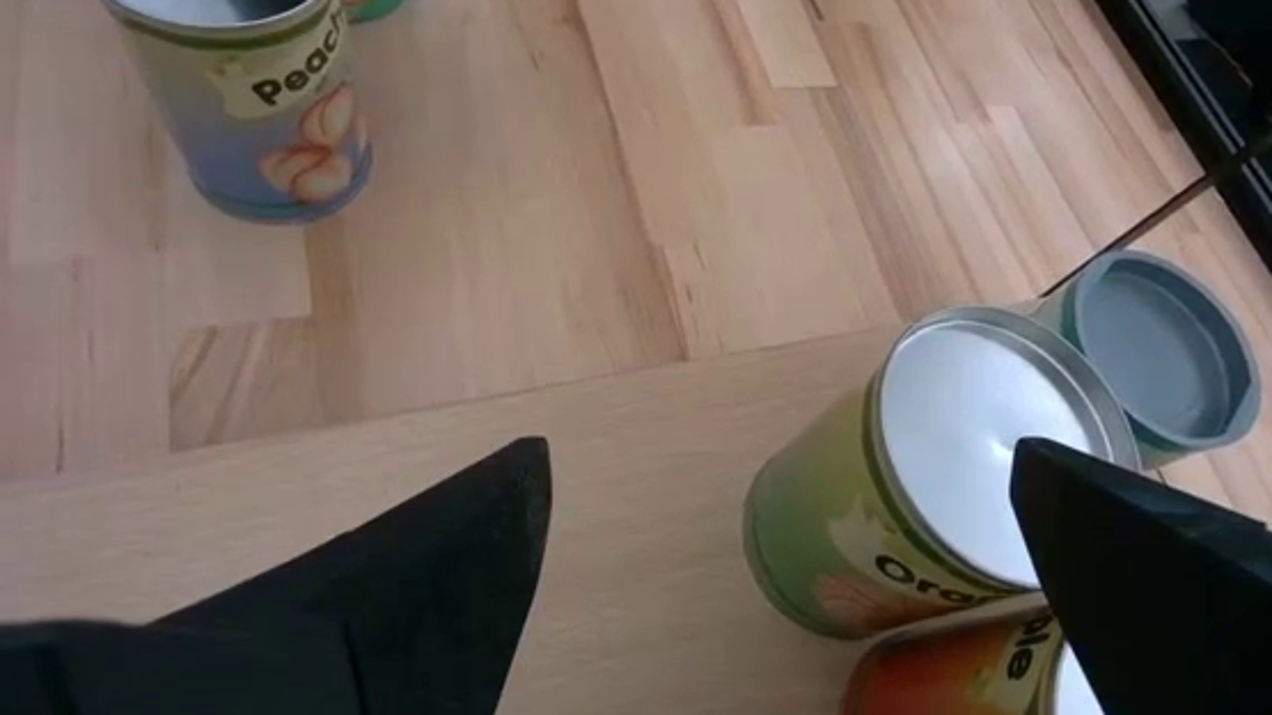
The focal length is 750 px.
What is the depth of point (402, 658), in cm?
6.7
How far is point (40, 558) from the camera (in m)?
0.186
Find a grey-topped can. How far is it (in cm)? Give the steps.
Location: (1158, 335)
Edges: (1092, 261), (1228, 443)
Size in the image = √((1228 − 1092)² + (443 − 261)²) = 227 px
Physical size ≈ 6.4 cm
Depth = focal length × physical size / size in the image = 750 × 6.4 / 227 = 21.1 cm
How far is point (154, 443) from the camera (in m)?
0.244
